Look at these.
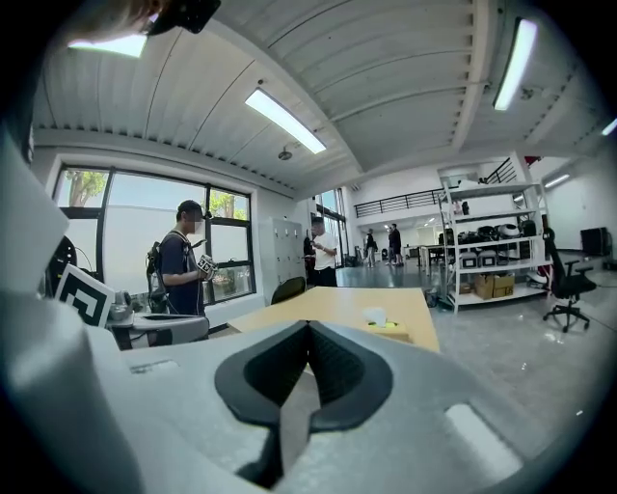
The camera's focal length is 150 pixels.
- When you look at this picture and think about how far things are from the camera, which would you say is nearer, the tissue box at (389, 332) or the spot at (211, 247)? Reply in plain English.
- Going with the tissue box at (389, 332).
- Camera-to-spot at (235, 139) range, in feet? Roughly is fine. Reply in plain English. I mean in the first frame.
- Estimated at 5ft.
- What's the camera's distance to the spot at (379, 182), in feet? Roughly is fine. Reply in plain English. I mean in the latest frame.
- The spot at (379, 182) sits about 16ft away.
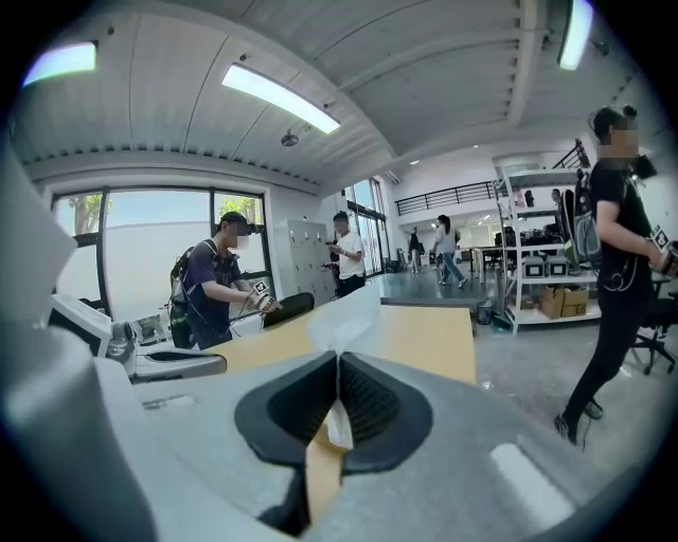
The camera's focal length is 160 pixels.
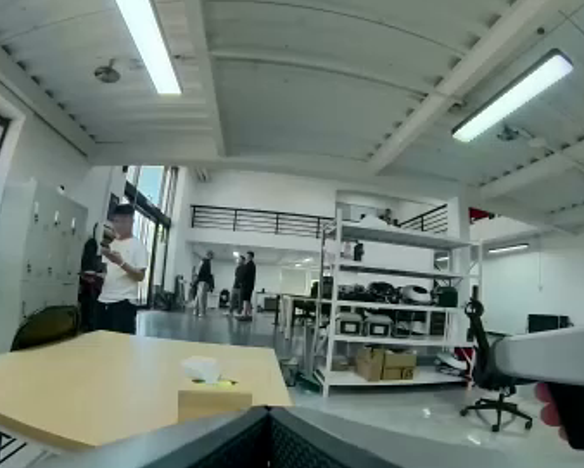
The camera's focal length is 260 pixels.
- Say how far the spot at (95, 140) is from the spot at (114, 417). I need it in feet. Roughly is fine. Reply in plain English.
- roughly 12ft
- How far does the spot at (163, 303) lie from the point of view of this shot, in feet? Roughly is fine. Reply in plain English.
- The camera is 16ft from the spot at (163, 303).
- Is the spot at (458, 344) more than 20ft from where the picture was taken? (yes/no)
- no
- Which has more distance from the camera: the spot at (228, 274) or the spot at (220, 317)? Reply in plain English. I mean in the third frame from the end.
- The spot at (228, 274) sits farther back.
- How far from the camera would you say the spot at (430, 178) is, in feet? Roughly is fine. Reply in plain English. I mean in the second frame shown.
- I'd estimate 14ft.
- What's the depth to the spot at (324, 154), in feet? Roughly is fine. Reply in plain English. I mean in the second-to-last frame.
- Roughly 7ft from the viewpoint.
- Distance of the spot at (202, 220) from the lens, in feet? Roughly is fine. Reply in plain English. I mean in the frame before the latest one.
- It's roughly 6ft from the lens.
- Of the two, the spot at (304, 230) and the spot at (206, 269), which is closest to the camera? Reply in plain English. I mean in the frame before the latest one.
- The spot at (206, 269) is closest.
